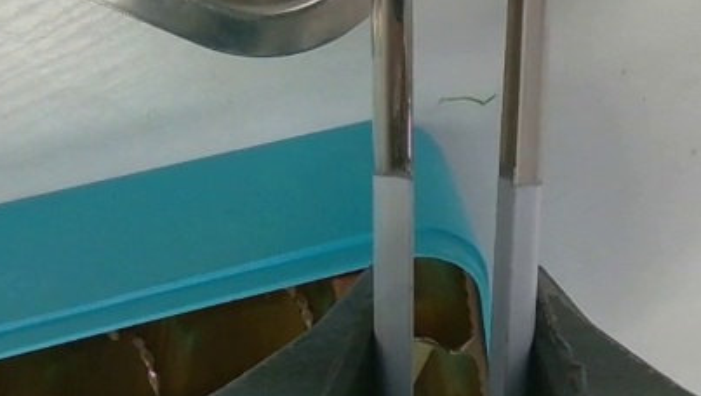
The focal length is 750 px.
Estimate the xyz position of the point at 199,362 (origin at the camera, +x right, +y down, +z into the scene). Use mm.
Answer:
(-41, 46, 218)

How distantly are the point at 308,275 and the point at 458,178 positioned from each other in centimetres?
7.6

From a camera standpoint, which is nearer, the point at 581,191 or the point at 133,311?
the point at 133,311

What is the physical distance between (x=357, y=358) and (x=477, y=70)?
137 millimetres

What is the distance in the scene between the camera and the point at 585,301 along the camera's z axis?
277 mm

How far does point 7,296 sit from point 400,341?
0.12 meters

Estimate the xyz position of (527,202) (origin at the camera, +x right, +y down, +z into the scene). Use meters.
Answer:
(0.024, 0.001, 0.100)

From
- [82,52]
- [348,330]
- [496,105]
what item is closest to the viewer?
[348,330]

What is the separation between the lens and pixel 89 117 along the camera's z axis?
21.1 cm

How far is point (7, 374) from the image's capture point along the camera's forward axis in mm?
216

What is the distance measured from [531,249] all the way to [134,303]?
107 millimetres

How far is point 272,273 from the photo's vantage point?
0.18 m

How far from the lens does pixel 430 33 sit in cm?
20.7

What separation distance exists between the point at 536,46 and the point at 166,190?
0.14m

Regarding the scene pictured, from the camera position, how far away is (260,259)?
18.0 cm

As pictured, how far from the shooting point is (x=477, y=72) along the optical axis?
0.21 meters

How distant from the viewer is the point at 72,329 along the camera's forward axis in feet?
0.58

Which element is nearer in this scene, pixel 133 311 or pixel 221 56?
pixel 133 311

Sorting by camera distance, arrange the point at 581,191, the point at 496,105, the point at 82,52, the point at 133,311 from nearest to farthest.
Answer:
1. the point at 133,311
2. the point at 82,52
3. the point at 496,105
4. the point at 581,191

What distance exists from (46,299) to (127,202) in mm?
37

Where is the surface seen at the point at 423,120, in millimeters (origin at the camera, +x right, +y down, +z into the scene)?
(22, -23, 223)

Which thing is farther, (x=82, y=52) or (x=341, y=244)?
(x=82, y=52)

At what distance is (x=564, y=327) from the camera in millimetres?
102
